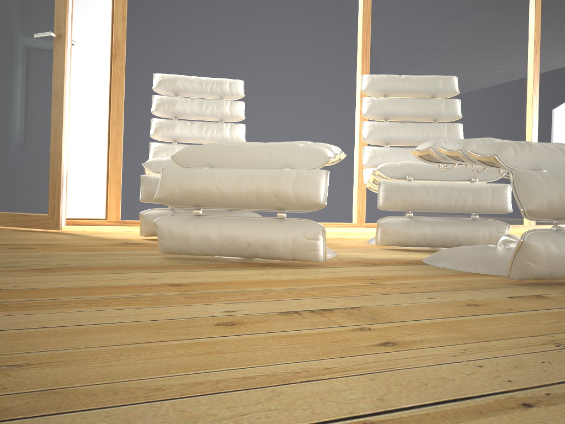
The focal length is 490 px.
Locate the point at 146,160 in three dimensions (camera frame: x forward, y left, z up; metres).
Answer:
(3.32, 0.92, 0.25)

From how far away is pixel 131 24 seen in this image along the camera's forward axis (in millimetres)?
3277

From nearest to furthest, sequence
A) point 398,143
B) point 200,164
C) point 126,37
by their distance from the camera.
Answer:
1. point 200,164
2. point 398,143
3. point 126,37

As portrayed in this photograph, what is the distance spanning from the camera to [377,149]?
2.71 m

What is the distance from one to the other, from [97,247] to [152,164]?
57cm

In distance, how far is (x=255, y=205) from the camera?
153cm

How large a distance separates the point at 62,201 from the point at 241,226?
140 cm

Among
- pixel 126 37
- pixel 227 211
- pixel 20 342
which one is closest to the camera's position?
pixel 20 342

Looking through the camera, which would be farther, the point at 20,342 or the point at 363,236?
the point at 363,236

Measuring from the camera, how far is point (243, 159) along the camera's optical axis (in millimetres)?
1641

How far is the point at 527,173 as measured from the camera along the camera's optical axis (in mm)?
1262

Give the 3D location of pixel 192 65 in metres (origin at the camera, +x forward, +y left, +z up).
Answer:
(3.43, 0.63, 0.93)

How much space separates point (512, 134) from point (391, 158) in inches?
97.0

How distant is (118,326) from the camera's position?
0.76 metres

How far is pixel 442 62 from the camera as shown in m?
4.25

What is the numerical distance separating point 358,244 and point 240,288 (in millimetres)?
1308

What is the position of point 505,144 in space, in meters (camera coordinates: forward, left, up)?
(1.37, -0.62, 0.15)

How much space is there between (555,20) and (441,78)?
2780 mm

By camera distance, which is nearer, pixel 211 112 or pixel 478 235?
pixel 478 235

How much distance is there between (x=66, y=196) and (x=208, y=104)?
989 millimetres

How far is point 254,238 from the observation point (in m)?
1.50

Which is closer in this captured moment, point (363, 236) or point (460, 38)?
point (363, 236)

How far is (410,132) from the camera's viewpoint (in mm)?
2740
